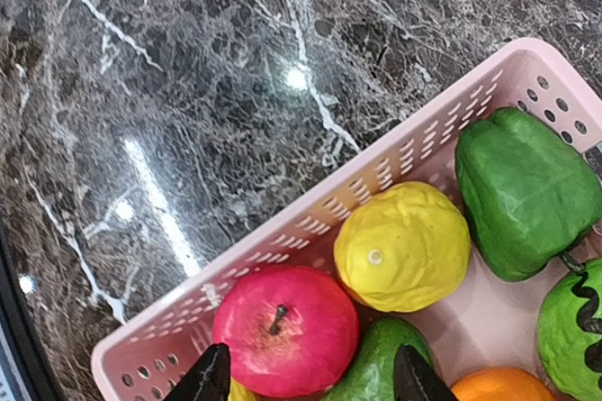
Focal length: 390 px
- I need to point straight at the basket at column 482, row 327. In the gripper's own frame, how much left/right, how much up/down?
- 10.5 cm right / 9.1 cm down.
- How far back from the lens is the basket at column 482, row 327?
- Approximately 20.8 cm.
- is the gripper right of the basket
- No
